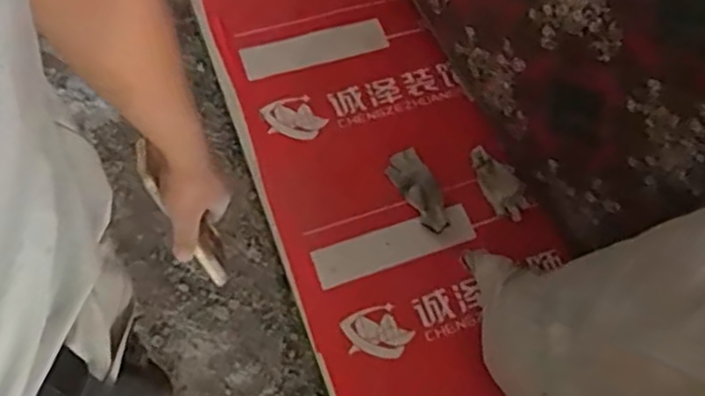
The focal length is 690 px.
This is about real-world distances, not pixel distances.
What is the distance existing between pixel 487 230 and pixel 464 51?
0.388 m

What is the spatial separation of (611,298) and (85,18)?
2.867 ft

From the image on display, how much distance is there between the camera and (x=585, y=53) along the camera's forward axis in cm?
121.1

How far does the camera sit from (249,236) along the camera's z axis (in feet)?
4.661

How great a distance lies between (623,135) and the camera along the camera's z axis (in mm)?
1205

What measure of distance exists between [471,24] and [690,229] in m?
0.638

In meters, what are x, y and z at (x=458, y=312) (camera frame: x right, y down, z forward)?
(0.209, 0.227, 1.363)

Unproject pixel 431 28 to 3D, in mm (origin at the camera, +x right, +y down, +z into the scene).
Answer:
(178, -380, 1540)

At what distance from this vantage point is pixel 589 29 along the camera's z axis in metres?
1.179

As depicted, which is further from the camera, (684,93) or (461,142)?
(461,142)

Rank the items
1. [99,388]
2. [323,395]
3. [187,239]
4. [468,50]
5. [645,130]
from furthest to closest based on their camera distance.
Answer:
[468,50] > [323,395] > [645,130] > [187,239] > [99,388]

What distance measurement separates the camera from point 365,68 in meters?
1.544

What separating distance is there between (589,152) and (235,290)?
0.739 metres

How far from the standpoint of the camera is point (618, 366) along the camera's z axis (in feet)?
3.302

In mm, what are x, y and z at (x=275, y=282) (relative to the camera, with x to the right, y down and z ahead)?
(-155, 171, 1391)

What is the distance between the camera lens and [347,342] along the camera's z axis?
4.414ft

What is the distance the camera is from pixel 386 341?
1340 mm

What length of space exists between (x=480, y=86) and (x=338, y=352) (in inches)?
25.00

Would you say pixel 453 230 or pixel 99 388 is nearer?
pixel 99 388

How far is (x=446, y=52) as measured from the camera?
152.6cm

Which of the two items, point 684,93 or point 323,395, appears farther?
point 323,395

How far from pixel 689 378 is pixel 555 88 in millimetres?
589

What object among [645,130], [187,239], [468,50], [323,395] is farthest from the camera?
[468,50]
